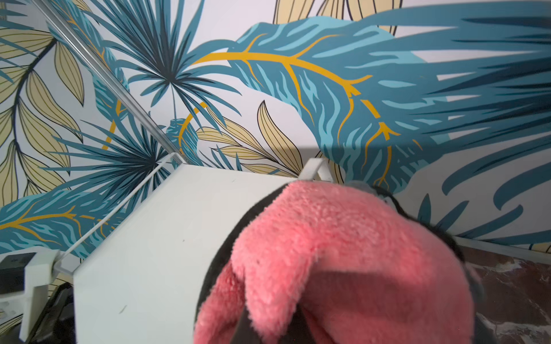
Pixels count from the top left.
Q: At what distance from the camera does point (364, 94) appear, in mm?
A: Somewhere near 310 mm.
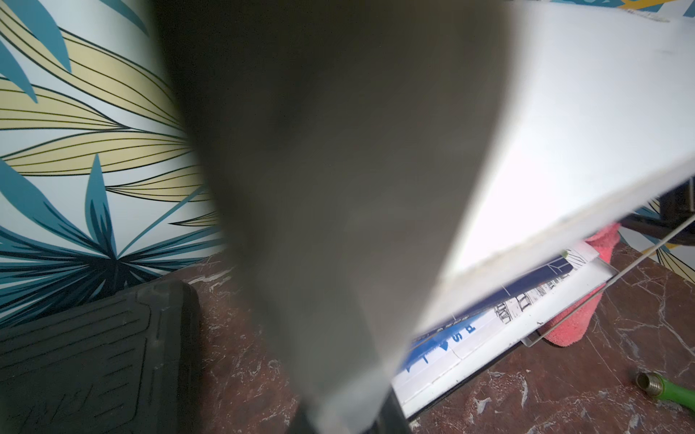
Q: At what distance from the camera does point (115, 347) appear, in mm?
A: Somewhere near 276 mm.
